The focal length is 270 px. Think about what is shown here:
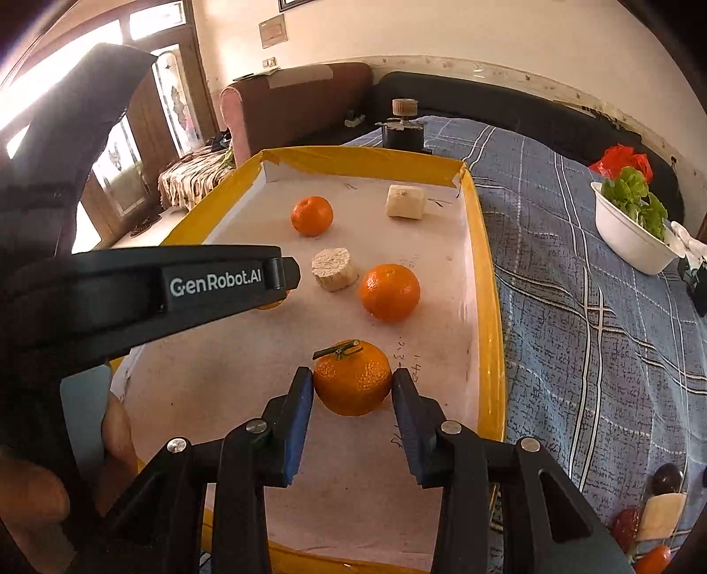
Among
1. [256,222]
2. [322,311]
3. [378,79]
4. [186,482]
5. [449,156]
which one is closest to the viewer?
[186,482]

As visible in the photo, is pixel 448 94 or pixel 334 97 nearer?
pixel 448 94

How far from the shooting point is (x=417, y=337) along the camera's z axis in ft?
0.506

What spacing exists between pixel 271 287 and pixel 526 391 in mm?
136

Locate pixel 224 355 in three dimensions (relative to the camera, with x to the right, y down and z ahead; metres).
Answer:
(-0.078, 0.031, 0.154)

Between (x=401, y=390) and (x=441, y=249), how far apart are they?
13.7cm

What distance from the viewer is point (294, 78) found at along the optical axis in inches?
36.75

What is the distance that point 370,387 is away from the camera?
0.368 ft

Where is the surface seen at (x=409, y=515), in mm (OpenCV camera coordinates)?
(27, 95, 94)

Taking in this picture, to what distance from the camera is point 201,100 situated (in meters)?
2.000

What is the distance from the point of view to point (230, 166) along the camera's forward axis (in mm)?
1395

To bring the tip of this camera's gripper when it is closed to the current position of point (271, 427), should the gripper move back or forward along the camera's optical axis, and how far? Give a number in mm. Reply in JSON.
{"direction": "back", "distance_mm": 50}

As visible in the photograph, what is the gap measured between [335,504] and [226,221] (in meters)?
0.251

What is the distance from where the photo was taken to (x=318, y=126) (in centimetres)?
121.2

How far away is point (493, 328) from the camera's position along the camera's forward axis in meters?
0.116

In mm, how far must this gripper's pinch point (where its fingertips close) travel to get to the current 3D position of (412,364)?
37

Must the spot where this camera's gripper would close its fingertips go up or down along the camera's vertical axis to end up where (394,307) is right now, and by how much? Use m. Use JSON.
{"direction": "up", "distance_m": 0.035}

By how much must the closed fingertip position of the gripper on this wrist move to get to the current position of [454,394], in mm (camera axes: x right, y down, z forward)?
(55, 11, 1)

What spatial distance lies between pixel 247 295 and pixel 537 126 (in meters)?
1.479

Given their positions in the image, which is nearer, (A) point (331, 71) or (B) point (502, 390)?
(B) point (502, 390)

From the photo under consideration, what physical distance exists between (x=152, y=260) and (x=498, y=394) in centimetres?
12.0

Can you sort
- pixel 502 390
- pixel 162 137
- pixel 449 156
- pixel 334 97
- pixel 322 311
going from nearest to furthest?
pixel 502 390, pixel 322 311, pixel 449 156, pixel 334 97, pixel 162 137

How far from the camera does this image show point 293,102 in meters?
1.013

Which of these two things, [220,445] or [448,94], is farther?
[448,94]

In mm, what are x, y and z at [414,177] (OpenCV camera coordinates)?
(68, -134, 256)

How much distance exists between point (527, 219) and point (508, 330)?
151mm

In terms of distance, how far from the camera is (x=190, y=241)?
20.2 cm
